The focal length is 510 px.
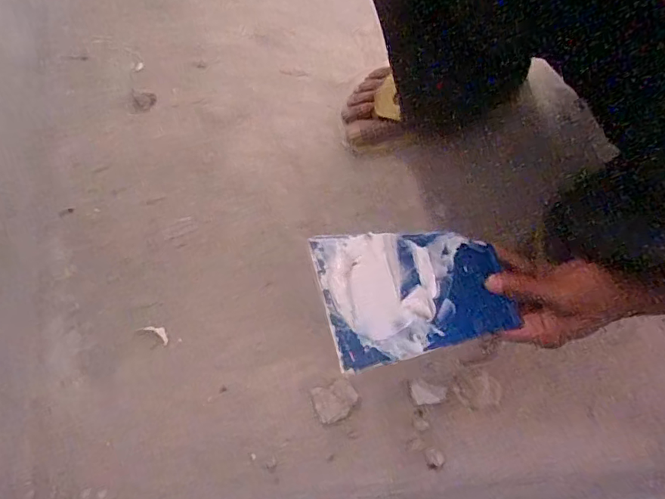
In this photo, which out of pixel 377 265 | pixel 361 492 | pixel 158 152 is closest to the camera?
pixel 377 265

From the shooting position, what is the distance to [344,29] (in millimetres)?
650

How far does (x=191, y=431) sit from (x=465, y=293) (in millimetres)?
319

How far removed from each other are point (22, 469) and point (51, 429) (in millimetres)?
42

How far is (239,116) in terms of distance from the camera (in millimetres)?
620

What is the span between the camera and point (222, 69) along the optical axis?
0.64 meters

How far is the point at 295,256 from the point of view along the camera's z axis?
0.57 meters

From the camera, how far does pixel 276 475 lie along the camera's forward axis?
50.9 centimetres

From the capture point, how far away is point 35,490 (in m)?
0.50

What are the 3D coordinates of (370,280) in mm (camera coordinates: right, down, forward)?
(30, 25, 400)

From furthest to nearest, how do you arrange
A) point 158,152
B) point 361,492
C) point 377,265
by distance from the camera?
point 158,152
point 361,492
point 377,265

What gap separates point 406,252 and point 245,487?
29.1cm

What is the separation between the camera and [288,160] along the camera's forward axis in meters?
0.60

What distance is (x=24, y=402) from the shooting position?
52.1cm

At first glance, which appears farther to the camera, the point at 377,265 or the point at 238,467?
the point at 238,467

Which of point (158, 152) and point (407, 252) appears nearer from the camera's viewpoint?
point (407, 252)

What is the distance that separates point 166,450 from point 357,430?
7.73 inches

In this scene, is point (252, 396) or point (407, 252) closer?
point (407, 252)

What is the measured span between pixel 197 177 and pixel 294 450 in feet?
1.05

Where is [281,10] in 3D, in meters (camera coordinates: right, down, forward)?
(-0.066, -0.310, 0.666)

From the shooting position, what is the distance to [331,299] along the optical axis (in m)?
0.39

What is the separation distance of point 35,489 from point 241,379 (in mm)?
221

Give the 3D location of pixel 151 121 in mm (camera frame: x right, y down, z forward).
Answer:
(-220, -156, 621)
